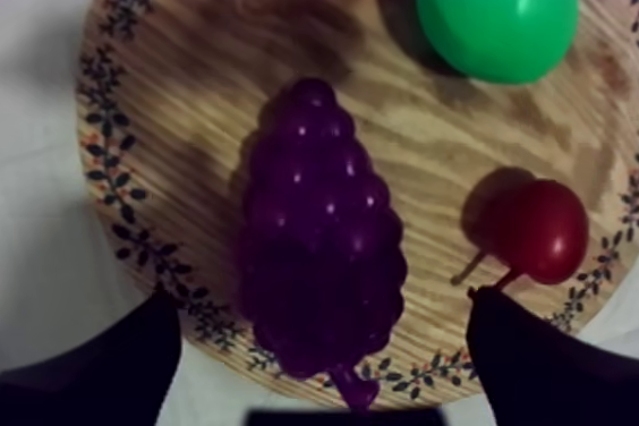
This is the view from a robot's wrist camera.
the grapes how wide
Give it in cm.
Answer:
Something like 6 centimeters.
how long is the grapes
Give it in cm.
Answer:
I make the grapes about 11 centimeters.
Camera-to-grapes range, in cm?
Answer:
I'd say 16 centimeters.
